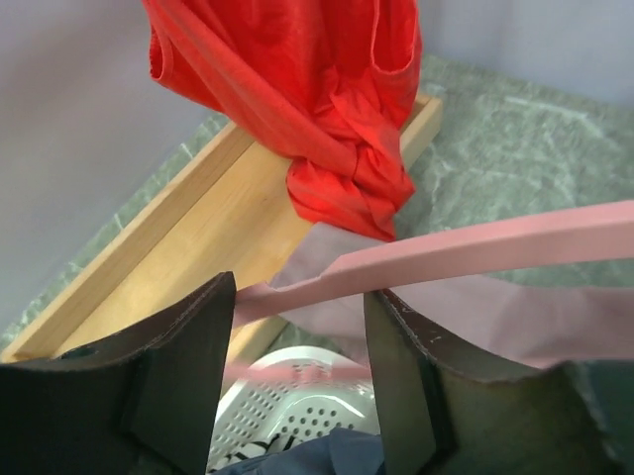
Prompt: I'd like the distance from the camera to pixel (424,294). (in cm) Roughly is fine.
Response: 43 cm.

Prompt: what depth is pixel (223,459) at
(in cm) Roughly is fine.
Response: 36 cm.

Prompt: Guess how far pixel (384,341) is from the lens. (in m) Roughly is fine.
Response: 0.11 m.

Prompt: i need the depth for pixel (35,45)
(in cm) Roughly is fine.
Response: 42 cm.

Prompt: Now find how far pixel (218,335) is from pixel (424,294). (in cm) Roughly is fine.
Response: 34 cm.

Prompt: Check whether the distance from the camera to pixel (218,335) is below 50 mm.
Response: No.

